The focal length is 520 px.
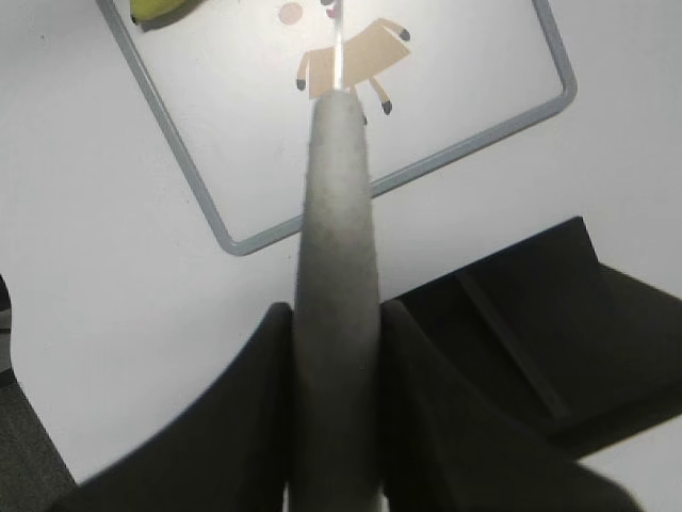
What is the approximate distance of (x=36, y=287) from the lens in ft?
1.036

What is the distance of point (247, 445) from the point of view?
0.068m

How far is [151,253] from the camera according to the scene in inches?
12.32

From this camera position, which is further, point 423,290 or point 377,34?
point 423,290

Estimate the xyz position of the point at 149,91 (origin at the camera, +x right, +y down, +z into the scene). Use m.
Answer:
(-0.107, -0.081, 0.292)

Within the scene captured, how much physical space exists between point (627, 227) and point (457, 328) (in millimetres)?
120

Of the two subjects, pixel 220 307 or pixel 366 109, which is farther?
pixel 220 307

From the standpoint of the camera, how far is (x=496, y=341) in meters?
0.258

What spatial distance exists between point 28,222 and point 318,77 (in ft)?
0.620

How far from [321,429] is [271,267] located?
0.747 feet

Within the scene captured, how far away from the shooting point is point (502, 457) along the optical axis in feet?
0.213

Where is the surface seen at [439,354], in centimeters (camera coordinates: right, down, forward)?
(1.7, 2.1, 9.4)

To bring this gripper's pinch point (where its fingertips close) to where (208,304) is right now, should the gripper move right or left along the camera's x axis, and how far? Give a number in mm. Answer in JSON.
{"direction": "left", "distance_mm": 81}

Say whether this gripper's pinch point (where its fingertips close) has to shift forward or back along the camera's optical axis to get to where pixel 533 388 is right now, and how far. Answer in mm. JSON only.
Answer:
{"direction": "forward", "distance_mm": 101}

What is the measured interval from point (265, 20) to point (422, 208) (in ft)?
0.448

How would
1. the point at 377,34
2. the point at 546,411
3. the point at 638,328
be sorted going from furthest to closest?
the point at 377,34 → the point at 638,328 → the point at 546,411

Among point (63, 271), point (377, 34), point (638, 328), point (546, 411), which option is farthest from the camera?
point (63, 271)

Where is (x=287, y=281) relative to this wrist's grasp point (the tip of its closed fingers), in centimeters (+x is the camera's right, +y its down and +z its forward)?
(-3.3, 0.2, 19.7)

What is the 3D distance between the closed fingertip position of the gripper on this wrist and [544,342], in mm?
158

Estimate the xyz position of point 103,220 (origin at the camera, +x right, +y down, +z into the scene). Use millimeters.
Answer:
(-140, -9, 309)

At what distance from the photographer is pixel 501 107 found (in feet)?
0.965

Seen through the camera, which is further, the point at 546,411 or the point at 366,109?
the point at 366,109

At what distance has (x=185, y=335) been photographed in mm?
323

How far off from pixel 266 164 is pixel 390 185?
0.236 ft

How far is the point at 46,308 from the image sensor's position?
318 millimetres

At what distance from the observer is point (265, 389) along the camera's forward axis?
8.3cm

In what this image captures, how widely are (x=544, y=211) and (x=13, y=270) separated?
12.48 inches
